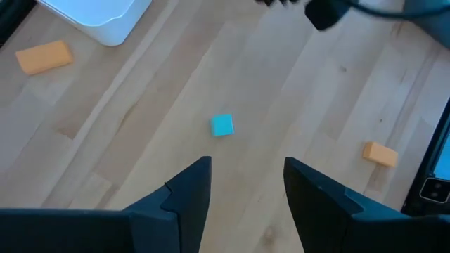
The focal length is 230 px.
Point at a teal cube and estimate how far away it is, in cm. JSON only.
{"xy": [222, 128], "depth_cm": 35.2}
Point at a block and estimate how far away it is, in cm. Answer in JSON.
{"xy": [47, 56], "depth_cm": 32.2}
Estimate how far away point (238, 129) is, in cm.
38.3
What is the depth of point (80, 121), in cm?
33.5
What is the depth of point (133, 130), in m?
0.350
